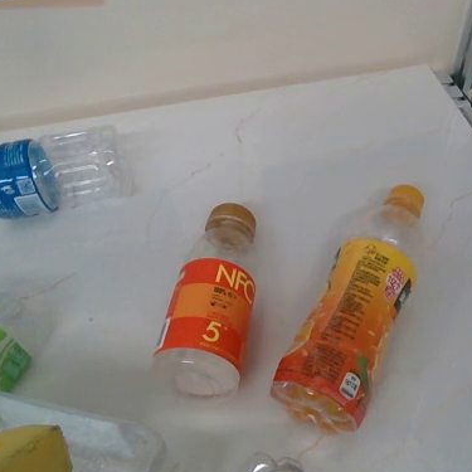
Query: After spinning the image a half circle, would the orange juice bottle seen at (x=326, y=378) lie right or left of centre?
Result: Left.
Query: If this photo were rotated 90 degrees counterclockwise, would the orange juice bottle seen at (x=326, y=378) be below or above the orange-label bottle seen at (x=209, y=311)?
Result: Above.
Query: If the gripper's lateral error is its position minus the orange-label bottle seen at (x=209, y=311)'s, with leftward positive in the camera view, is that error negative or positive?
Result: Negative.
